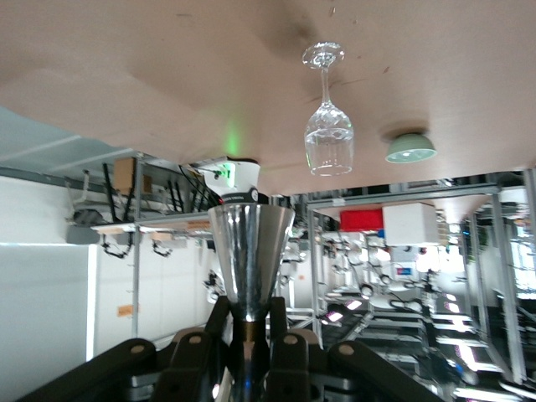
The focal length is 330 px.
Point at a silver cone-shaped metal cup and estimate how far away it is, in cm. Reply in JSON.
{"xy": [249, 232], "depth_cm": 14.1}
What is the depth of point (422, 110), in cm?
75.4
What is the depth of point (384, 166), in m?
1.262
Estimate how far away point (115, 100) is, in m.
0.651
